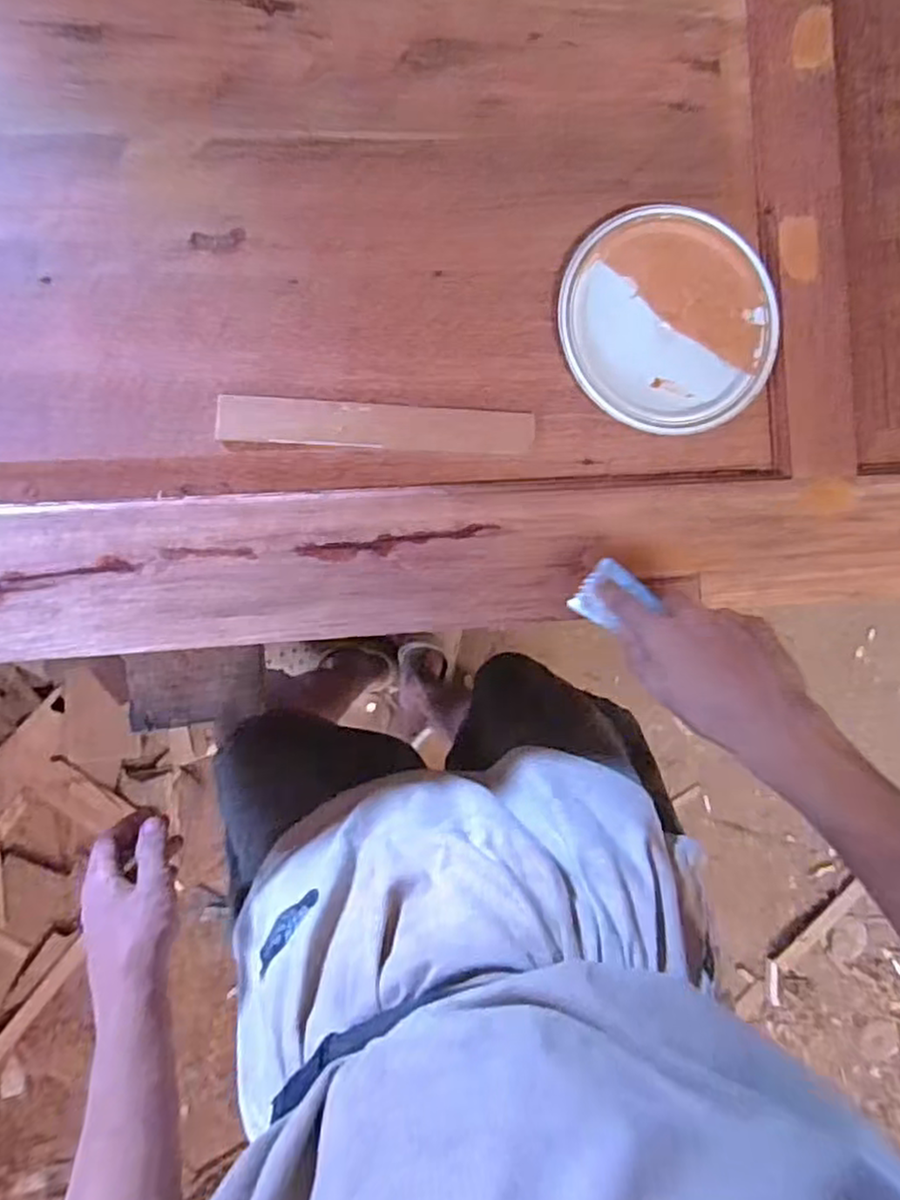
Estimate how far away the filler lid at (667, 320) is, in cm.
54.9
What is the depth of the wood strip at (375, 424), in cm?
51.6
